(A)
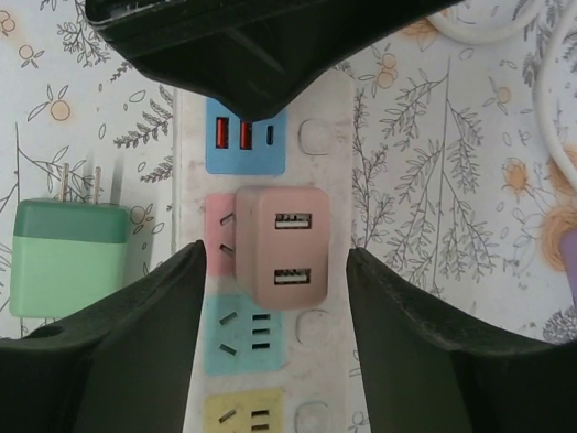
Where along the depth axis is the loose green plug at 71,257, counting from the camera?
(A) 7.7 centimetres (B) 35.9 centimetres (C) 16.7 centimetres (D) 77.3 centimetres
C
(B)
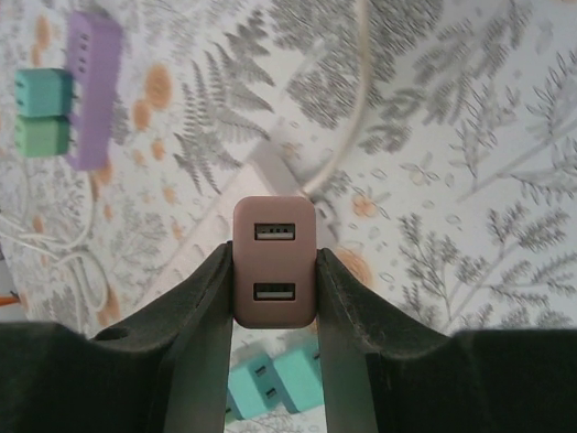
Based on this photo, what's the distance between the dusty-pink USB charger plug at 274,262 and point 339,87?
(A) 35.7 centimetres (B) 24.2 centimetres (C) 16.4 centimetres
C
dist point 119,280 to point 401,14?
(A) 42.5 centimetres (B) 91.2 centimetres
A
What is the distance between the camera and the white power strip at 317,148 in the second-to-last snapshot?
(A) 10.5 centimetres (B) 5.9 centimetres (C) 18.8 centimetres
C
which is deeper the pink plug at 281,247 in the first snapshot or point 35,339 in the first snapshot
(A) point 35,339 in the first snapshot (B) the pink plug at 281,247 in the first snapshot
B
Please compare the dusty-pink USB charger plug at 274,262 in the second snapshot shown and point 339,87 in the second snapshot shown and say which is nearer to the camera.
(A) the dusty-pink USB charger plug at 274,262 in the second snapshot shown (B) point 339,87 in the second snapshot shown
A
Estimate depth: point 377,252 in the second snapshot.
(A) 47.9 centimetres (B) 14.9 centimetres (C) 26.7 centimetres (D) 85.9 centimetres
C
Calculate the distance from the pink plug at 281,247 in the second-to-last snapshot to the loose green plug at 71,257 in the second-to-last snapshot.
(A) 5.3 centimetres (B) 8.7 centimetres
B
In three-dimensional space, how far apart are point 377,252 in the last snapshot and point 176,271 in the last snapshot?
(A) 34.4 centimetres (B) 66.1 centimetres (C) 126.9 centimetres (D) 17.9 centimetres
D
